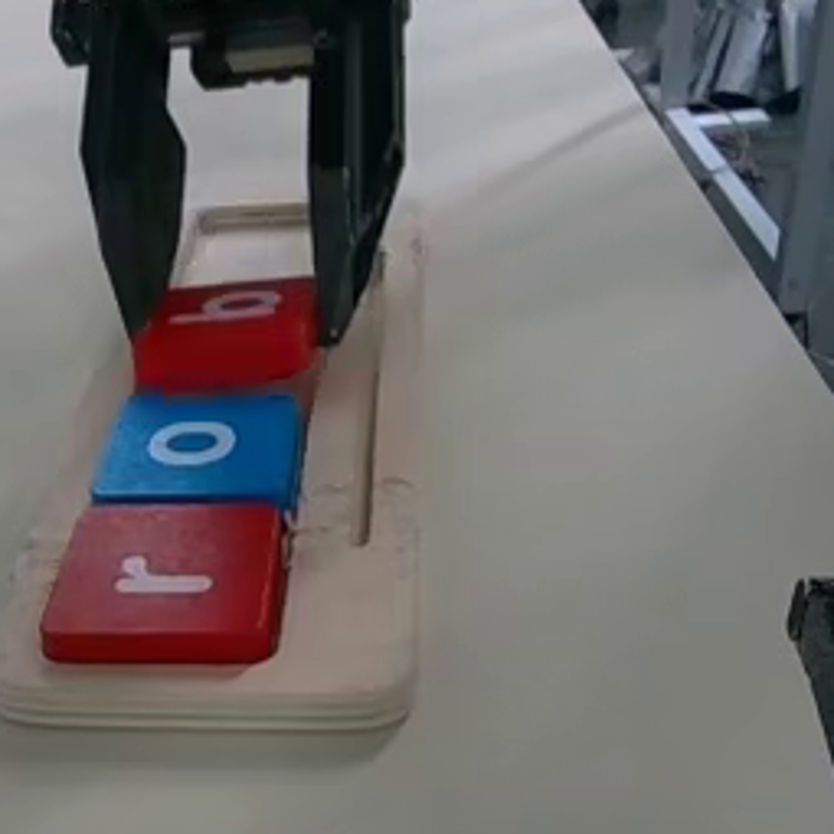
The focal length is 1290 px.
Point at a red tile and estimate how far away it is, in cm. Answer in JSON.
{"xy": [161, 583], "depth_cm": 18.2}
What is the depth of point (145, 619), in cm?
17.6
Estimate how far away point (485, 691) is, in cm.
17.6
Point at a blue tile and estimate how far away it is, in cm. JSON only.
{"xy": [178, 452], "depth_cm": 20.8}
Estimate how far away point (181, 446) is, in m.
0.210
